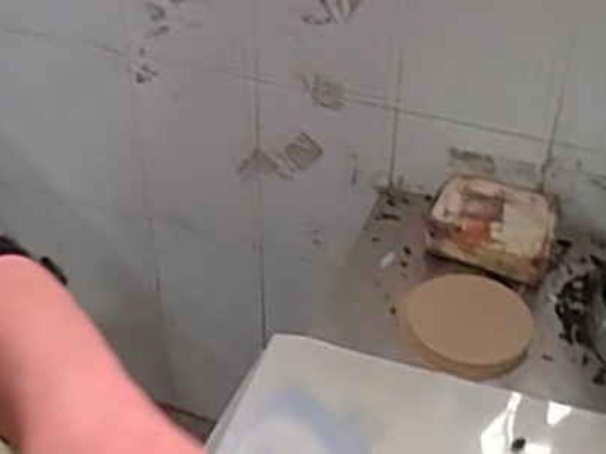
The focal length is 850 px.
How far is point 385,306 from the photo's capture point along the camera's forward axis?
0.962 m

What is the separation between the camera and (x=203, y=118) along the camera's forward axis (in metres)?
1.184

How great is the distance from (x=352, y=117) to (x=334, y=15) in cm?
13.8

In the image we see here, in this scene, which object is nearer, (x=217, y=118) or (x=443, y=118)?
(x=443, y=118)

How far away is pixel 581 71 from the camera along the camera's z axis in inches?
37.31

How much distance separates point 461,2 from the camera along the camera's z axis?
946 mm

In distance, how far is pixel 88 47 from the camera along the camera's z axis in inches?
46.64

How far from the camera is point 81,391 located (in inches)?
12.05

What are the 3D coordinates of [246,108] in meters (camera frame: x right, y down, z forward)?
(-0.076, -0.160, 1.145)

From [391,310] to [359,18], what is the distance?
1.125 feet

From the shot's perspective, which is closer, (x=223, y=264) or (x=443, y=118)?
(x=443, y=118)

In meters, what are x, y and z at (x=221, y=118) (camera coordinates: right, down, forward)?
(-0.111, -0.149, 1.169)

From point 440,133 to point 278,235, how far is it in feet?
1.028

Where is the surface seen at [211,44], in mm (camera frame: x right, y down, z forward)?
(-119, -237, 1105)

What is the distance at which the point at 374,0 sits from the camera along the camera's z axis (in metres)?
0.969

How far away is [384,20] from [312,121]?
7.28 inches

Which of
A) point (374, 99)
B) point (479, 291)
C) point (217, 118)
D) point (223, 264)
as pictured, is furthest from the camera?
point (223, 264)

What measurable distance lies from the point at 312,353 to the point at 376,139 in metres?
0.316

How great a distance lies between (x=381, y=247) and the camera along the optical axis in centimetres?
102.9

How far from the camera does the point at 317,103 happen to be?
109.4 cm

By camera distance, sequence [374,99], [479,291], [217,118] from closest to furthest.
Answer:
1. [479,291]
2. [374,99]
3. [217,118]

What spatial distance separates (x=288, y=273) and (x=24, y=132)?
17.88 inches
